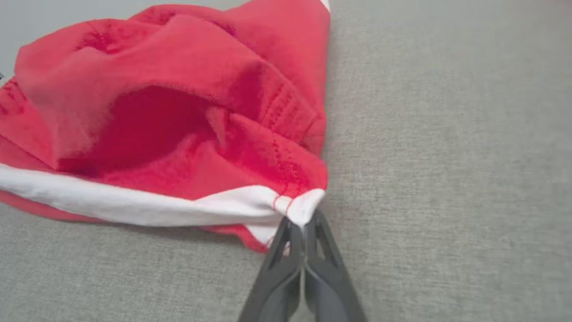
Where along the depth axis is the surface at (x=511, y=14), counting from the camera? It's roughly 7.6in from the lens.
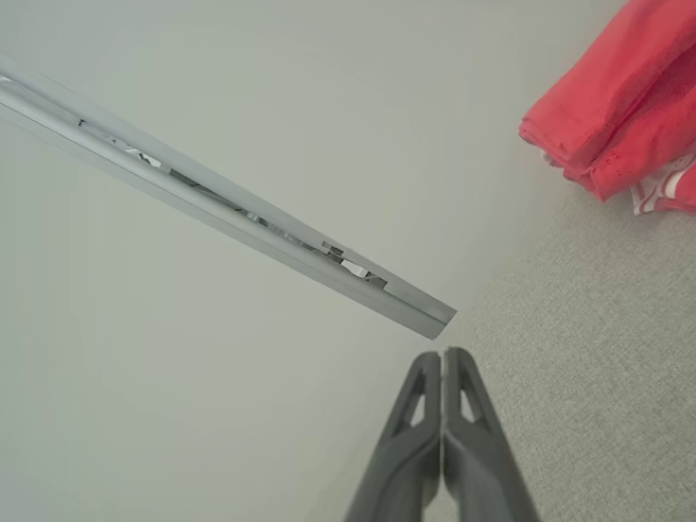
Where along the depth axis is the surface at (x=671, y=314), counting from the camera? It's roughly 7.6in from the lens.
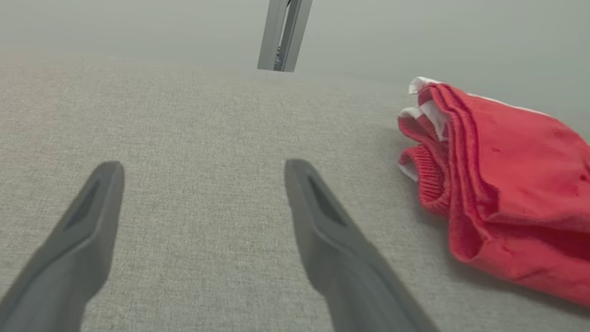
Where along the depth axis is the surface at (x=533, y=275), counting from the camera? It's roughly 9.7in from the lens.
